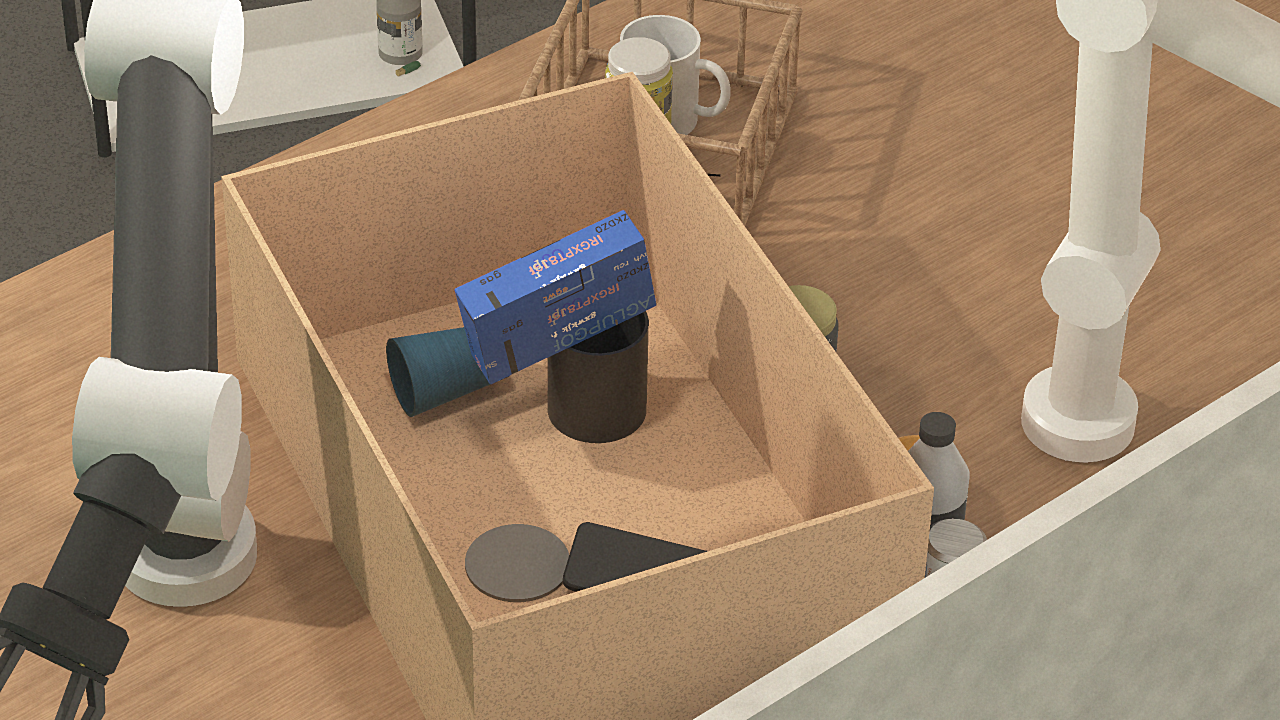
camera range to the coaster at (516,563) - 2.88 metres.
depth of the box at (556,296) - 2.88 metres.
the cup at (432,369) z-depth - 2.98 metres.
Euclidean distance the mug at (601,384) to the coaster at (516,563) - 0.19 metres.
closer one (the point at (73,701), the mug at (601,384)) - The point at (73,701).
